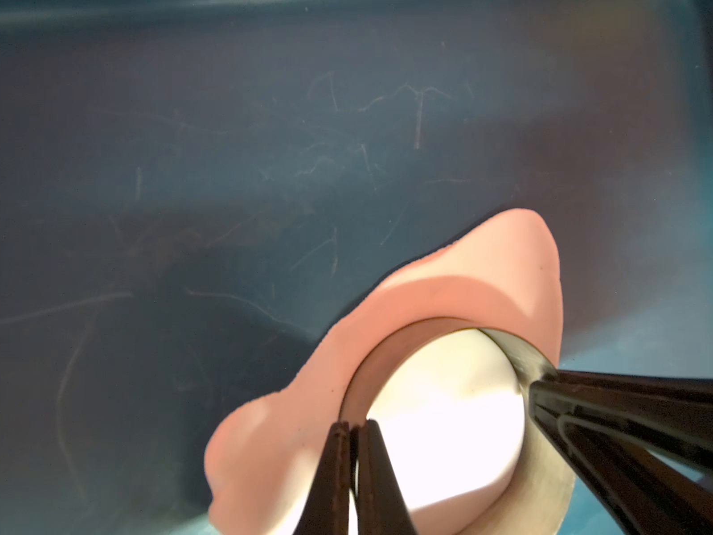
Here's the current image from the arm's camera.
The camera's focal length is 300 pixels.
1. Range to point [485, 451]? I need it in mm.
About 120 mm.
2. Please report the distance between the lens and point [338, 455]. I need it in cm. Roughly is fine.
About 8 cm.
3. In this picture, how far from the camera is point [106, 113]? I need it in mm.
About 85 mm.
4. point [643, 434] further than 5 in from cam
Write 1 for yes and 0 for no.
0
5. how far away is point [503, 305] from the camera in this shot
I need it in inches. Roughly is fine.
About 5 in.
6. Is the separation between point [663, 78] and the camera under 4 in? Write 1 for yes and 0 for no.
0
